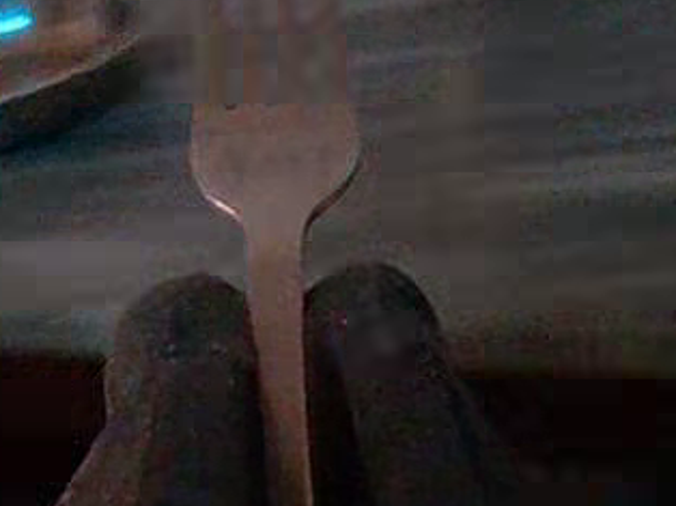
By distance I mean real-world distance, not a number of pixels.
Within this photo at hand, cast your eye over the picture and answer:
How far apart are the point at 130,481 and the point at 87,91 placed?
299mm

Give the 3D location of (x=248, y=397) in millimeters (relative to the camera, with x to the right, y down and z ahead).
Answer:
(-8, 12, 74)

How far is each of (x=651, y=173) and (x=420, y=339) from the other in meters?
0.21

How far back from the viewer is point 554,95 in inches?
12.35

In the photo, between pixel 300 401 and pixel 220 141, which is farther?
pixel 220 141

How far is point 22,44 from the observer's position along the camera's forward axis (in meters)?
0.39

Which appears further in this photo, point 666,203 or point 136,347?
point 666,203

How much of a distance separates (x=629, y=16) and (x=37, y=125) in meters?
0.24

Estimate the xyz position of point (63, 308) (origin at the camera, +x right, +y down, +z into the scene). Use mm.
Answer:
(-79, 16, 242)

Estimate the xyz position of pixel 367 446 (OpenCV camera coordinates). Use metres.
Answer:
(0.002, 0.015, 0.068)

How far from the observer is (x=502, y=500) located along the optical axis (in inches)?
2.51

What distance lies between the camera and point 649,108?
0.30 m

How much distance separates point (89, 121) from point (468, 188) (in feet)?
0.50

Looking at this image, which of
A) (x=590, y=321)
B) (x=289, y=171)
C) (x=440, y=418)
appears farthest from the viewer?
(x=590, y=321)

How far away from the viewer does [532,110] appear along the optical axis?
1.006 feet

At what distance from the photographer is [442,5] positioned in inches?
15.64

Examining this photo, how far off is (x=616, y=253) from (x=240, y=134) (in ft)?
0.49

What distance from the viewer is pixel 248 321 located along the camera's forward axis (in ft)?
0.30

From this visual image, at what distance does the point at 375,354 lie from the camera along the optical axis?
79mm

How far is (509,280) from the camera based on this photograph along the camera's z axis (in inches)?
9.23

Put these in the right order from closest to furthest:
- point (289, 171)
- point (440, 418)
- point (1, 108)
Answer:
point (440, 418) → point (289, 171) → point (1, 108)

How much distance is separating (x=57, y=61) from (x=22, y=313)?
0.17 metres

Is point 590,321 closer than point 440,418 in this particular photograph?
No
